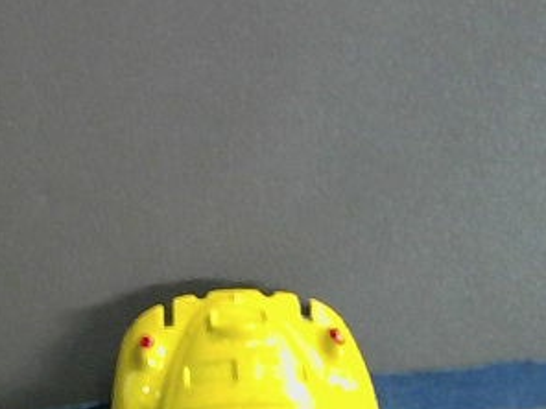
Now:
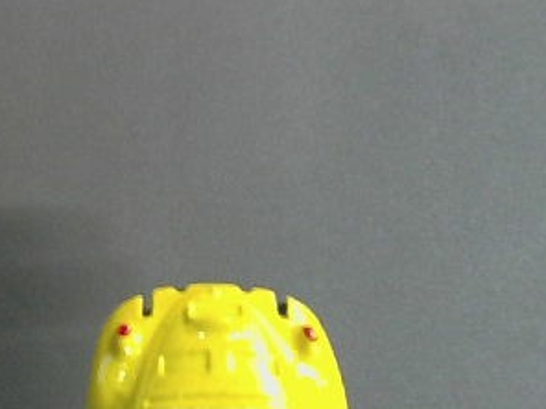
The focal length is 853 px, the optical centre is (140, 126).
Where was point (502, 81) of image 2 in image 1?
out of view
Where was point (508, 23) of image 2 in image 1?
out of view
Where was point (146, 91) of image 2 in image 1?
out of view
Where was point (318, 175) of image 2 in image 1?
out of view
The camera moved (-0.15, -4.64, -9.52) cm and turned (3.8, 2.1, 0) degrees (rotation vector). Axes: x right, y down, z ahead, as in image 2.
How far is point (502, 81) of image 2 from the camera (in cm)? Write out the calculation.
Same point in image 1: out of view, so can't triangulate
Depth by eye ≈ 26.6 cm
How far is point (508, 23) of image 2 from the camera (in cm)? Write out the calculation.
Same point in image 1: out of view, so can't triangulate
Depth by eye ≈ 26.7 cm
